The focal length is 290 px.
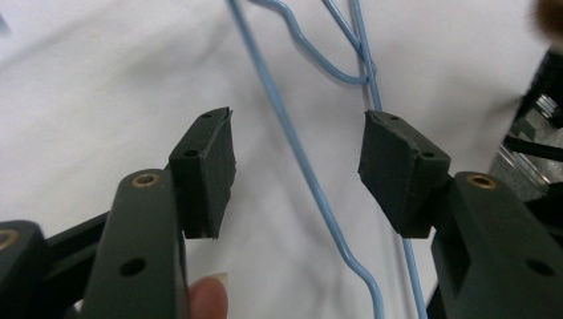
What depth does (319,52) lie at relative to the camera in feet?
0.574

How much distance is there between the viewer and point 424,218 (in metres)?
0.089

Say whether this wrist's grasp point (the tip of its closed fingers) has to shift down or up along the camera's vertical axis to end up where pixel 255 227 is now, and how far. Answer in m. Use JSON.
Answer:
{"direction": "down", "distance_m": 0.037}

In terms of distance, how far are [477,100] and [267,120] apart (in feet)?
0.550

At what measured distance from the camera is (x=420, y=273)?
0.526 ft

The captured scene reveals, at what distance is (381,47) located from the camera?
19.8 centimetres

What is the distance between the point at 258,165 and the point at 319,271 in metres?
0.061

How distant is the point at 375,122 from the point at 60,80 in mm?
136

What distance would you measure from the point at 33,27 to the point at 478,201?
185mm

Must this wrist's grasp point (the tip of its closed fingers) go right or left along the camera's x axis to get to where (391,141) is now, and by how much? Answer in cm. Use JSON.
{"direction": "right", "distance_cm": 3.2}

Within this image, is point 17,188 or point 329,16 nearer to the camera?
point 17,188

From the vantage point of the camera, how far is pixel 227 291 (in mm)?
126

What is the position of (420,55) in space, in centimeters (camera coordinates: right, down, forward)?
(10.1, -7.6, 20.8)

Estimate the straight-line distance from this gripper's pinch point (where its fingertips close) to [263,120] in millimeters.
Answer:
51

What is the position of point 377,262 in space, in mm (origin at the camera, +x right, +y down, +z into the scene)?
(51, 55, 153)

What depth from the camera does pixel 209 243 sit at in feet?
0.423

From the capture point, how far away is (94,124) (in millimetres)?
127

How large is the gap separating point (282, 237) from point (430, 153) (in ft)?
0.268

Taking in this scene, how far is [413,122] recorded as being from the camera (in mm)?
189

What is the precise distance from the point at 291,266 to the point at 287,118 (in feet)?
0.251

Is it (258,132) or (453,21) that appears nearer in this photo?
(258,132)

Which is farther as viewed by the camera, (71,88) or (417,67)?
(417,67)

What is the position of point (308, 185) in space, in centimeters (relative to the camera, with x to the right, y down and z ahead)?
(1.4, 1.4, 15.2)

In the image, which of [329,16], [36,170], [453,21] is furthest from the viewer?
[453,21]

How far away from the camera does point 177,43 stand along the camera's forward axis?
15.0 centimetres

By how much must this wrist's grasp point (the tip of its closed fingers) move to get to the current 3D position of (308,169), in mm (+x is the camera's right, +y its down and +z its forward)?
(10, 10, 47)

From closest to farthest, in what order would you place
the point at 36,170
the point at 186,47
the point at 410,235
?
the point at 410,235 < the point at 36,170 < the point at 186,47
